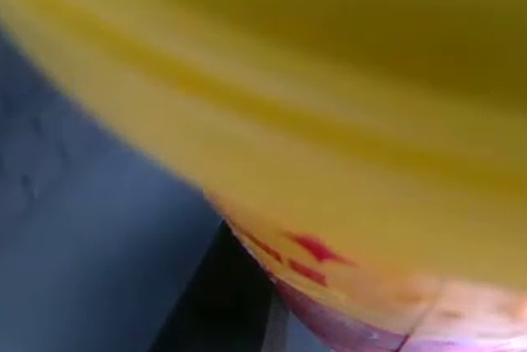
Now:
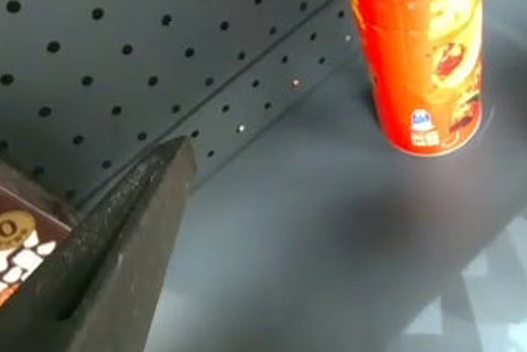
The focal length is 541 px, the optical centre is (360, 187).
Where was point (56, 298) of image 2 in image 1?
on the gripper
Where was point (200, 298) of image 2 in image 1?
out of view
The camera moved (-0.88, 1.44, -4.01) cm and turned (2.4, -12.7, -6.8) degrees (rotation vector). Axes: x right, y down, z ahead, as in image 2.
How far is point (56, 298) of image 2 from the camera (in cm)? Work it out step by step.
Same point in image 1: it moves with the camera, so can't triangulate
Estimated depth ≈ 8.2 cm
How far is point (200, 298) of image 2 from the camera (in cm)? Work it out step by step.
Same point in image 1: out of view, so can't triangulate
Estimated depth ≈ 32.0 cm
